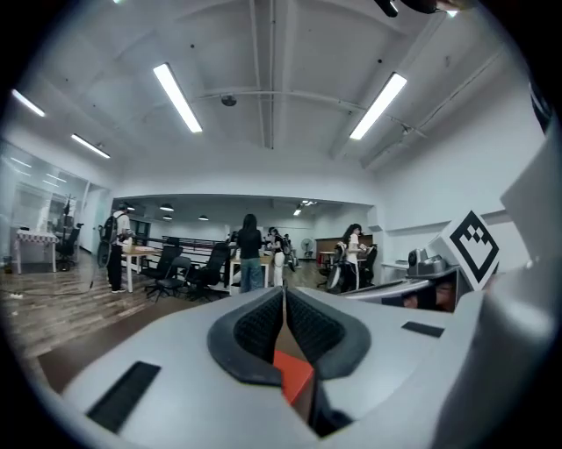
which one is more distant the spot at pixel (287,209) or the spot at pixel (350,153)
Answer:
I'd go with the spot at pixel (287,209).
Can you tell how much farther the camera is from the spot at pixel (313,262) than from the spot at pixel (342,125)? Roughly is fine.
Answer:
Roughly 282 cm farther from the camera.
What depth would a depth sensor at the camera report for the spot at pixel (170,157)? Roughly is fine.
Answer:
That's 262 cm.
I want to know how far the spot at pixel (382,211) is from the spot at pixel (334,155). Roughly is fine.
Answer:
It comes to 179 cm.
